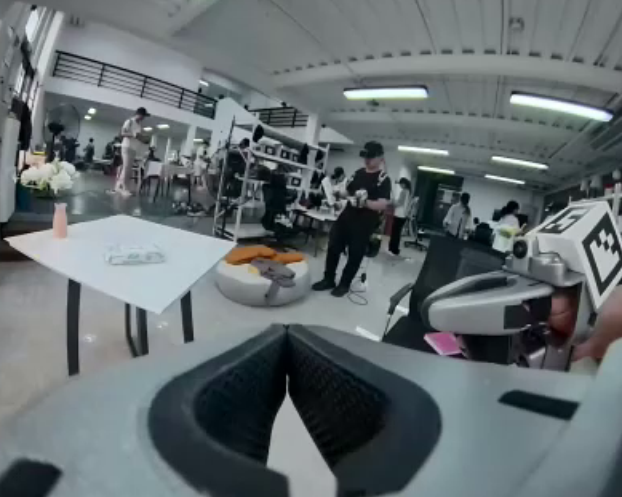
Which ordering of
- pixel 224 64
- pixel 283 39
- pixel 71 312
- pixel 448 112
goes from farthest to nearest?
pixel 448 112
pixel 224 64
pixel 283 39
pixel 71 312

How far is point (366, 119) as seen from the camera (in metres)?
4.491

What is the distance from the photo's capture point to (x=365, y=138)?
5218 mm

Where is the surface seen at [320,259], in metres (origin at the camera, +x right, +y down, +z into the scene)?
(0.147, 0.173, 3.710)

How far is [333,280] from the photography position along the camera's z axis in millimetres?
2730

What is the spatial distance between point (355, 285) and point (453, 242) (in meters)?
1.784

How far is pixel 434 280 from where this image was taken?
1432mm

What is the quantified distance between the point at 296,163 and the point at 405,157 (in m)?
2.668

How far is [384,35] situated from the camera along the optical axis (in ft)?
6.638

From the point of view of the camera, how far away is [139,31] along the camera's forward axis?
1.711 meters

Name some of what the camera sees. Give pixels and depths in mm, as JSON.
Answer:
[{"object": "pack", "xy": [136, 259], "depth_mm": 690}]

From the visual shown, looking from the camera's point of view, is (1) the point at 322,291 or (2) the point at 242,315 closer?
(2) the point at 242,315

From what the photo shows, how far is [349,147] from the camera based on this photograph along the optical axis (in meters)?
5.134

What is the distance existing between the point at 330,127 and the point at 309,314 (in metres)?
4.292

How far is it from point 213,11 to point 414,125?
4.188 m

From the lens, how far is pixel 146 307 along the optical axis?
520 mm

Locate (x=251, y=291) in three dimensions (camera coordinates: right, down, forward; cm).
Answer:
(-50.7, 38.4, 207.3)

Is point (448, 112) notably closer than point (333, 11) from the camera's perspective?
No
